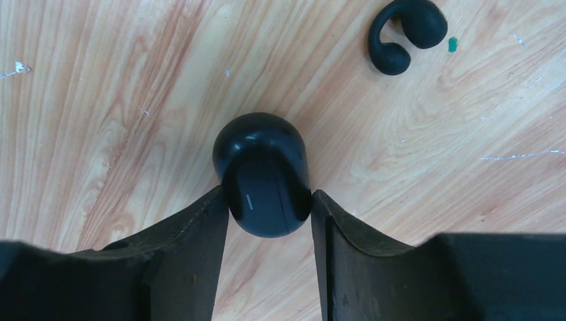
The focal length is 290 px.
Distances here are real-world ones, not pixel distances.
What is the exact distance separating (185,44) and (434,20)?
0.285ft

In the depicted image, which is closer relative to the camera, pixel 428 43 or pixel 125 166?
pixel 428 43

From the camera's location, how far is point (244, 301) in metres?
0.221

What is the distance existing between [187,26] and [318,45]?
4.8cm

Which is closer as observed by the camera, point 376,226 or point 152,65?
point 152,65

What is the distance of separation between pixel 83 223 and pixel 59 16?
0.361ft

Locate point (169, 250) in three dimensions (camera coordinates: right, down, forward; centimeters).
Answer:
(-2.8, 2.3, 7.1)

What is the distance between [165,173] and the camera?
0.463ft

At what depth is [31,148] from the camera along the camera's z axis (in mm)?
127

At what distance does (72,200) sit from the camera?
0.484ft

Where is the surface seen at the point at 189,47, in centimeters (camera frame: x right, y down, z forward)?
(-3.4, -4.2, 10.6)

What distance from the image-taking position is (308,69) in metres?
0.114

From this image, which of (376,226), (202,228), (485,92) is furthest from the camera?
(376,226)

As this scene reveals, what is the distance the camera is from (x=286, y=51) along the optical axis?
0.110 meters

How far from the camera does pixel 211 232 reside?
10.8 cm

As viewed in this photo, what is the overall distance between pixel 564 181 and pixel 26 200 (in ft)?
0.970

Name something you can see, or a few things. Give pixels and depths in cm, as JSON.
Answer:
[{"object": "small dark charging case", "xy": [259, 150], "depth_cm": 11.3}]

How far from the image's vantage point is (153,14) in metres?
0.099
